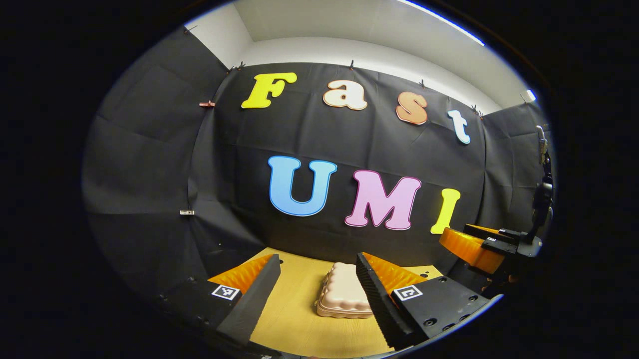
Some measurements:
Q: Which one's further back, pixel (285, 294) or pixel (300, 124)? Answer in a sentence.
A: Pixel (300, 124) is more distant.
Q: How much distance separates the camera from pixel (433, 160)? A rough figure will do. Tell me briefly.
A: About 75 cm from the camera.
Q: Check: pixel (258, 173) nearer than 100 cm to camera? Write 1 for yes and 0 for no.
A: 1
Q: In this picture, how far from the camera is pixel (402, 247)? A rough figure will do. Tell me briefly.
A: Depth: 75 cm.
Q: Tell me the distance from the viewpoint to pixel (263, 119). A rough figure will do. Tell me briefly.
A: Roughly 76 cm.
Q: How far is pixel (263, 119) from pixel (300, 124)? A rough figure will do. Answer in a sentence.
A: The distance is about 21 cm.
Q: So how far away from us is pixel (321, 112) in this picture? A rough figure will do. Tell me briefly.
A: Somewhere near 76 cm.
